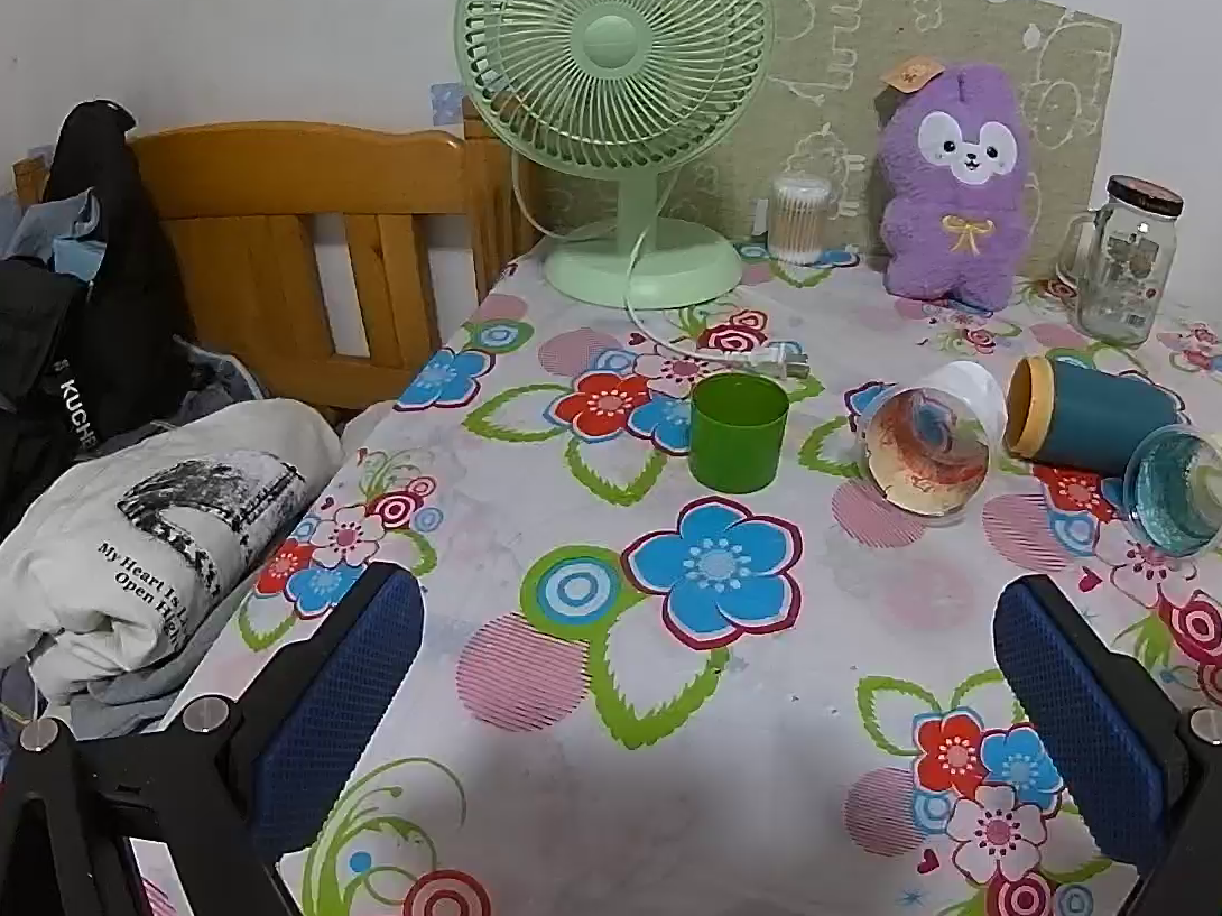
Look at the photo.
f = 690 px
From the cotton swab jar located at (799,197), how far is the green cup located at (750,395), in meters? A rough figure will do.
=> Somewhere around 0.30 m.
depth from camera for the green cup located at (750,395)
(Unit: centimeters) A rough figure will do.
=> Around 38 cm.
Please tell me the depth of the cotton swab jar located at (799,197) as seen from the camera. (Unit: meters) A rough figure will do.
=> Around 0.61 m.
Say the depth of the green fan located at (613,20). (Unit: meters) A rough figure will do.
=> 0.39 m or so.
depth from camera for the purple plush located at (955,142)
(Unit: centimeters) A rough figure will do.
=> The camera is 54 cm from the purple plush located at (955,142).
